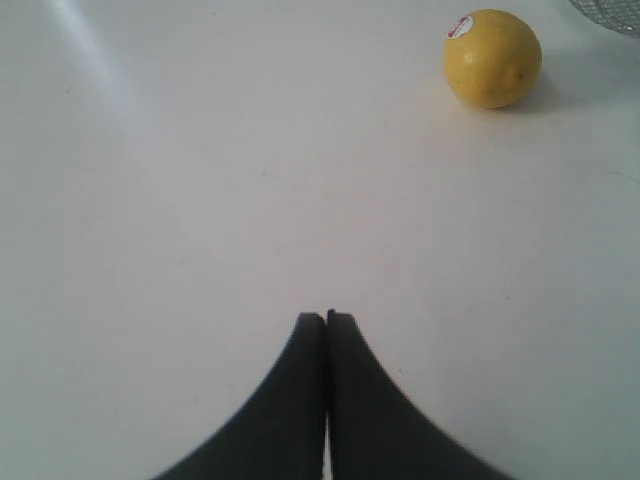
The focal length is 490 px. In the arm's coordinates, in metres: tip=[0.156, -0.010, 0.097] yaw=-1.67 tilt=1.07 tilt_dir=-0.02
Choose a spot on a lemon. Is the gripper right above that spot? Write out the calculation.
Lemon: at (492, 49)
Going straight down, the gripper lands at: (361, 467)
Offset right in the image: about 0.092 m
Offset up in the image: about 0.207 m
Image right, in the arm's axes = (cos(yaw), sin(yaw)) = (cos(-1.67), sin(-1.67)) = (-0.099, -0.995)
Image up, in the arm's axes = (-sin(yaw), cos(yaw)) = (0.995, -0.099)
Move = offset right * image right + offset up * image up = 0.092 * (-0.099, -0.995) + 0.207 * (0.995, -0.099) = (0.197, -0.112) m
New position = tip + move = (0.156, -0.010) + (0.197, -0.112) = (0.353, -0.122) m
Length of the move = sqrt(0.197^2 + (-0.112)^2) = 0.227 m
Lined up (within 0.02 m)? 0.227 >= 0.02, so no
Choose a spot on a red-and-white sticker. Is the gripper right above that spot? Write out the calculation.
Red-and-white sticker: at (463, 25)
Going straight down, the gripper lands at: (361, 467)
Offset right in the image: about 0.080 m
Offset up in the image: about 0.233 m
Image right, in the arm's axes = (cos(yaw), sin(yaw)) = (cos(-1.67), sin(-1.67)) = (-0.099, -0.995)
Image up, in the arm's axes = (-sin(yaw), cos(yaw)) = (0.995, -0.099)
Move = offset right * image right + offset up * image up = 0.080 * (-0.099, -0.995) + 0.233 * (0.995, -0.099) = (0.224, -0.103) m
New position = tip + move = (0.156, -0.010) + (0.224, -0.103) = (0.380, -0.113) m
Length of the move = sqrt(0.224^2 + (-0.103)^2) = 0.247 m
Lined up (within 0.02 m)? 0.247 >= 0.02, so no
